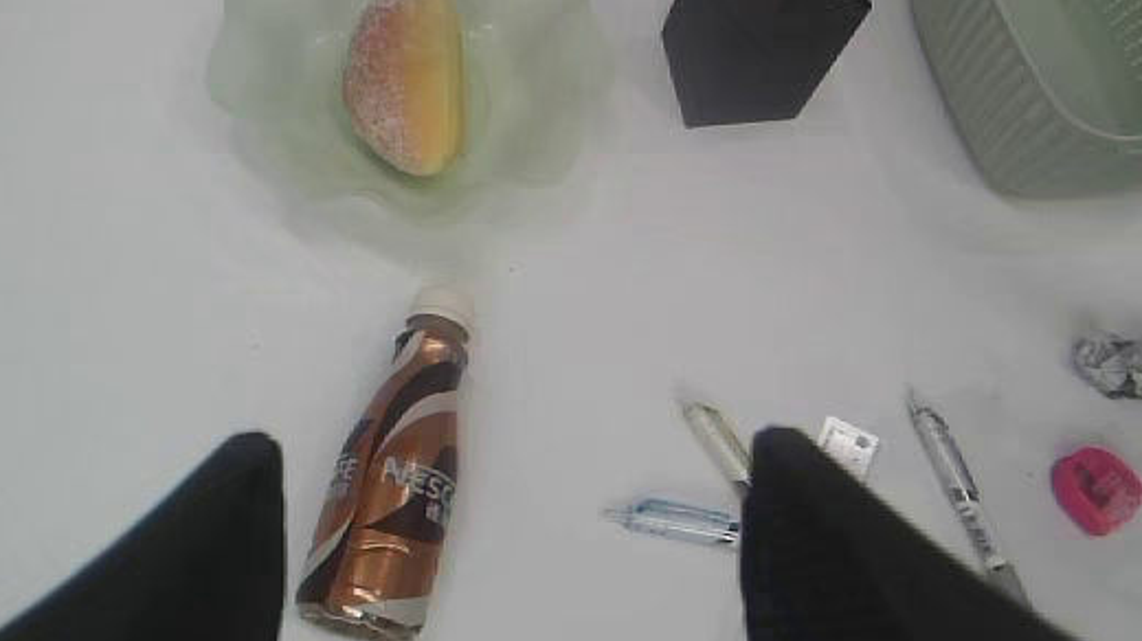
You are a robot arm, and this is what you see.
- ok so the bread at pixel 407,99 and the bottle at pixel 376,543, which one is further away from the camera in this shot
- the bread
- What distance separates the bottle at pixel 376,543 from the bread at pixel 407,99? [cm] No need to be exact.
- approx. 23 cm
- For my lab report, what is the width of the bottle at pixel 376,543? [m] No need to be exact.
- approx. 0.05 m
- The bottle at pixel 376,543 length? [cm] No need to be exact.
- approx. 16 cm
